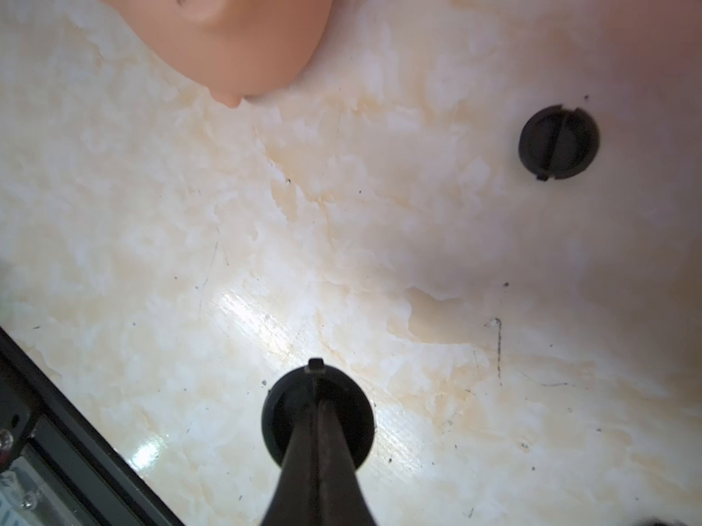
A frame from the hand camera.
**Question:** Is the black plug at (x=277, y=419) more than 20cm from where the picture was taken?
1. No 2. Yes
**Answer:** 1

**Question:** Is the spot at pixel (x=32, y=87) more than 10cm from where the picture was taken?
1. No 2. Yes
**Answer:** 2

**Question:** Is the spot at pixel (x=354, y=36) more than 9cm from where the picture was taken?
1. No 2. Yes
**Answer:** 2

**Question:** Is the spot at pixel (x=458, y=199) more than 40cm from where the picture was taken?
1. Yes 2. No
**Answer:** 2

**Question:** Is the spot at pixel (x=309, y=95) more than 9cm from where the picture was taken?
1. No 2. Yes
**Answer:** 2

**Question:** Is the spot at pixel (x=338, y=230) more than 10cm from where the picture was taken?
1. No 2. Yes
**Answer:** 2

